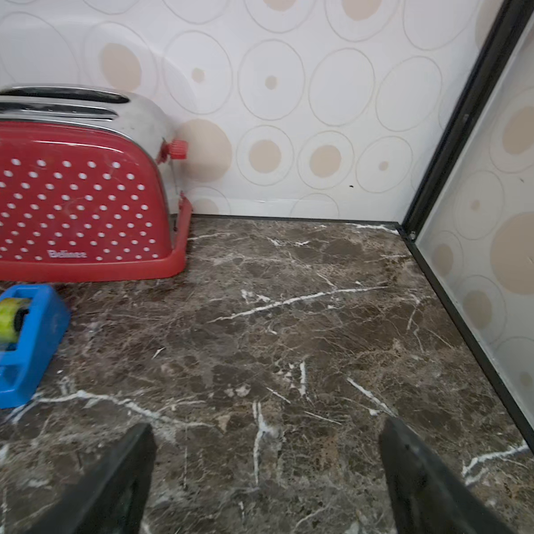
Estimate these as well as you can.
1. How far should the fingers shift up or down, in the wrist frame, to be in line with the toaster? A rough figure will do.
up 3 centimetres
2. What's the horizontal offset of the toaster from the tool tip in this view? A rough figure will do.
left 23 centimetres
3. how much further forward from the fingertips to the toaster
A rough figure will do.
26 centimetres
